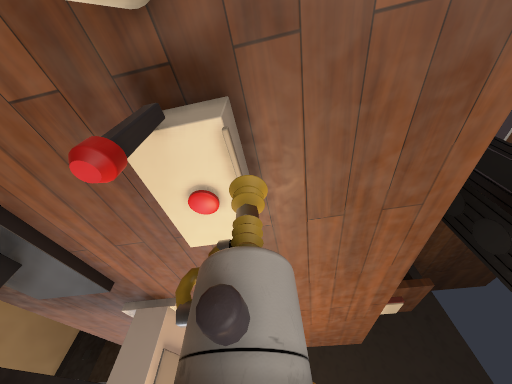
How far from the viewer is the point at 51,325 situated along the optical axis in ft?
5.956

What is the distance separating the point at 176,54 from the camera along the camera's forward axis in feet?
0.768

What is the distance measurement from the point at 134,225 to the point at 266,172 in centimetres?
32.7

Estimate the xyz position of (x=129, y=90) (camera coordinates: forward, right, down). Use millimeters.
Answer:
(259, -169, -136)

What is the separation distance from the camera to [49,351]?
177.2 centimetres

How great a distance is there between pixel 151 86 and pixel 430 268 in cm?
290.0

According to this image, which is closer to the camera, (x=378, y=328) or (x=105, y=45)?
(x=105, y=45)

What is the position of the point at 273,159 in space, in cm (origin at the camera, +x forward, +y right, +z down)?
(33.1, 3.0, -5.6)

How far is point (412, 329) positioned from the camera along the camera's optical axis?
60.45 inches

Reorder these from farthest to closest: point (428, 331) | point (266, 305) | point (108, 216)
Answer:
1. point (428, 331)
2. point (108, 216)
3. point (266, 305)

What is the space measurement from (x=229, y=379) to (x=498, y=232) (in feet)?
3.030

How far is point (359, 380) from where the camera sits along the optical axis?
1386 millimetres

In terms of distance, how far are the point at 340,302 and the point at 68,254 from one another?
891 mm

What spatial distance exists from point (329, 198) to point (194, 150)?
28.2 cm

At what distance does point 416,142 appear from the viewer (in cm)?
31.4

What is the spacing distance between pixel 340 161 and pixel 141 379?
75.9 cm

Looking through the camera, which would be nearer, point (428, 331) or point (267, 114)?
point (267, 114)

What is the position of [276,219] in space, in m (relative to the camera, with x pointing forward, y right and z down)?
(0.431, 0.046, 0.061)

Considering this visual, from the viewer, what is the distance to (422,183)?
36.9 centimetres

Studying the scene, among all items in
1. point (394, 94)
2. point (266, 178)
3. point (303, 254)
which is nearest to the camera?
point (394, 94)

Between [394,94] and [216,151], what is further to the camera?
[394,94]

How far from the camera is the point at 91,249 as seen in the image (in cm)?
49.8

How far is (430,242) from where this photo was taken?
1.776 m
